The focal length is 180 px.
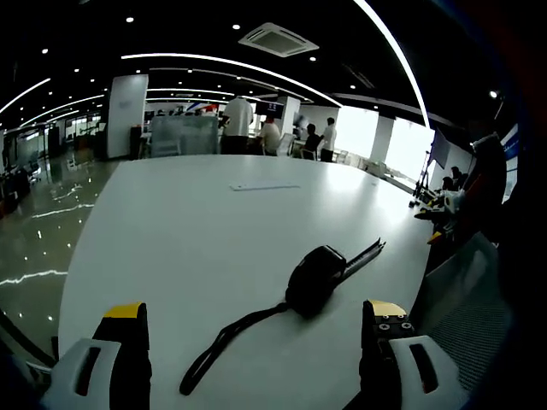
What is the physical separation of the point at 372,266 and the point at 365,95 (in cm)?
644.2

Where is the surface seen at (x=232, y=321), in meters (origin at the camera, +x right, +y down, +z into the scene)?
(-0.042, 0.133, 0.196)

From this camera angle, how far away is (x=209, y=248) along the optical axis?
0.306m

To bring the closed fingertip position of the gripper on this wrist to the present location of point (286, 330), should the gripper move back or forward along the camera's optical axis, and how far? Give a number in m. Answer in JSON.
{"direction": "forward", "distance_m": 0.079}

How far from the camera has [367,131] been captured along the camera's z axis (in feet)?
18.254

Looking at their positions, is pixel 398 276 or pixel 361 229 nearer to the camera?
pixel 398 276

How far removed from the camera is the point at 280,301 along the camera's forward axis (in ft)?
0.768

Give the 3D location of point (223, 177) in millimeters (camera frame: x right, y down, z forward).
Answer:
(-155, -141, 648)

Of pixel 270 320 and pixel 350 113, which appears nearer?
pixel 270 320

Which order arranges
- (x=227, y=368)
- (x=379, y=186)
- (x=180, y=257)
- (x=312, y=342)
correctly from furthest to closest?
(x=379, y=186)
(x=180, y=257)
(x=312, y=342)
(x=227, y=368)

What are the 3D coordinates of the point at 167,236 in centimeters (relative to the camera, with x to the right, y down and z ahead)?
(-18.8, 4.0, 31.2)

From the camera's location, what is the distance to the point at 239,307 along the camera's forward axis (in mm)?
216

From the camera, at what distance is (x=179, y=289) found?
220 millimetres

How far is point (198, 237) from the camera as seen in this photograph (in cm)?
32.8

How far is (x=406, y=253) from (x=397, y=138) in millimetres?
6630

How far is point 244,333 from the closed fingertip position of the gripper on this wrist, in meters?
0.113

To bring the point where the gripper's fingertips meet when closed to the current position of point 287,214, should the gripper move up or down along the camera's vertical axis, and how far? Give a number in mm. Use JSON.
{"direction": "up", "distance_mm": 60}

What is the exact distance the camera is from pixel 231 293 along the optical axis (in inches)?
9.23

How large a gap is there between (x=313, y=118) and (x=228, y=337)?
316.53 inches

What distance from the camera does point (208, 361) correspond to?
142 mm

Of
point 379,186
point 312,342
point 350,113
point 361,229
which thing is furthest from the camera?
point 350,113

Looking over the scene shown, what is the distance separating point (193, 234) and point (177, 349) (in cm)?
22.3

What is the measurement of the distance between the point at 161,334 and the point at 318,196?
0.606 meters

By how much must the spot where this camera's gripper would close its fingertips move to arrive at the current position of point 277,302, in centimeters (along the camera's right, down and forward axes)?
(1.3, 6.4, 11.7)

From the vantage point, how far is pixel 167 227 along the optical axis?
33.4 centimetres

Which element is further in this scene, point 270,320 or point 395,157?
point 395,157

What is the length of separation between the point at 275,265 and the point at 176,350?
8.10 inches
